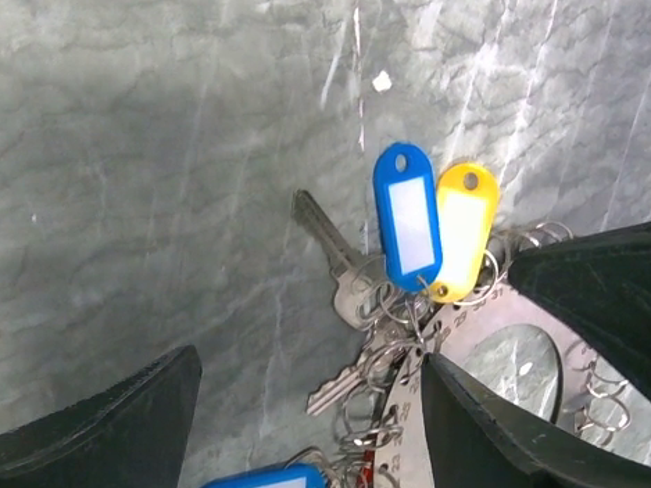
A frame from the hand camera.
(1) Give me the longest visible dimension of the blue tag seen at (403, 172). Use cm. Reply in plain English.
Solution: The estimated length of the blue tag seen at (403, 172) is 4.9 cm.
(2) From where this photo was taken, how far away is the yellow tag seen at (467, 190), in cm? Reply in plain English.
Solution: The yellow tag seen at (467, 190) appears at a camera distance of 18.8 cm.
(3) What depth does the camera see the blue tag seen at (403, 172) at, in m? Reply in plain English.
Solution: From the lens, the blue tag seen at (403, 172) is about 0.174 m away.
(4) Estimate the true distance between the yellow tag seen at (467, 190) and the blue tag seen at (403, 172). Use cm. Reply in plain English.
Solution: Taking depth into account, the yellow tag seen at (467, 190) and the blue tag seen at (403, 172) are 2.8 cm apart.
